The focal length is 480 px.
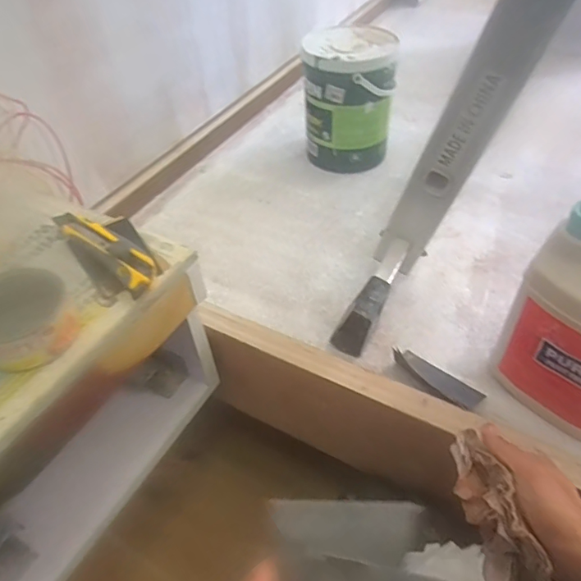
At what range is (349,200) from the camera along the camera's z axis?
0.879m

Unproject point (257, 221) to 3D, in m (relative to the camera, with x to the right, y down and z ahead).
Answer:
(-0.059, -0.123, 0.846)

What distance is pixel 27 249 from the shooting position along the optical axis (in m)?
0.511

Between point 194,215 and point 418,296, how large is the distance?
42.7 centimetres

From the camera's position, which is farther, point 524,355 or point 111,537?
point 111,537

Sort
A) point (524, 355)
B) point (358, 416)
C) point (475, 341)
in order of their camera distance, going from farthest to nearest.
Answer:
point (475, 341), point (358, 416), point (524, 355)

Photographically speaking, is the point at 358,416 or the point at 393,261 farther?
the point at 393,261

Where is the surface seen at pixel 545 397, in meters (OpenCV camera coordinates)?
(0.287, 0.121, 0.538)

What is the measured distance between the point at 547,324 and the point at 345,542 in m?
0.315

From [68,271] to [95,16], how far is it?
1.470ft

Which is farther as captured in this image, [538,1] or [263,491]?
[263,491]

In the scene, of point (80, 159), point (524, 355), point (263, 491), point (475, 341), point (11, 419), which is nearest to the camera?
point (11, 419)

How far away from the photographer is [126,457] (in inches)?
24.68

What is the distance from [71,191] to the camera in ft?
1.990

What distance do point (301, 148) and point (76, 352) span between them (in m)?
0.724

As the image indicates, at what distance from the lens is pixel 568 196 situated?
34.18 inches

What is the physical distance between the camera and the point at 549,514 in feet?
1.259

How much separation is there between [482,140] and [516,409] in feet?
1.056

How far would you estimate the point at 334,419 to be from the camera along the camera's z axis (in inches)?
24.97

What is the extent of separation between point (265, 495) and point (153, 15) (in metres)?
0.872

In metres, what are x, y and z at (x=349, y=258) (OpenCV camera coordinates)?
(0.095, -0.053, 0.776)

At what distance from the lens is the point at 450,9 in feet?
4.889

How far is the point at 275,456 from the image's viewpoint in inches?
36.81
